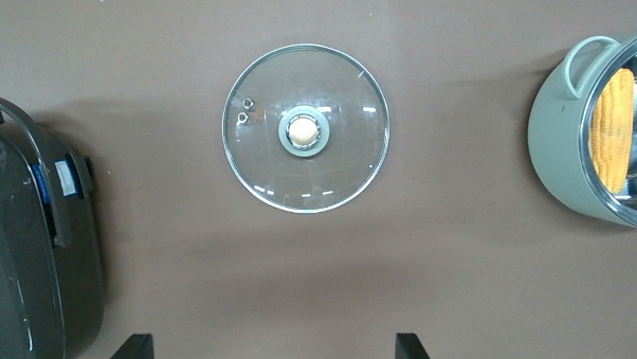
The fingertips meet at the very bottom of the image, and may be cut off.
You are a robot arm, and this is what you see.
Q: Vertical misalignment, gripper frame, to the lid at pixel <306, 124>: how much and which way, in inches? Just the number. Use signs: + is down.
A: -4.4
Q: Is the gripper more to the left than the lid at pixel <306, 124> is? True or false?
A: True
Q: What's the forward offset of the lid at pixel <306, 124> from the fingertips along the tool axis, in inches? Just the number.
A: 15.3
